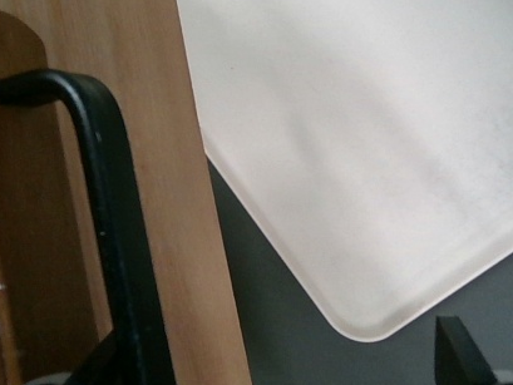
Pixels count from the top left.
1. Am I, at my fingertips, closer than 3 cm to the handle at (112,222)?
Nope.
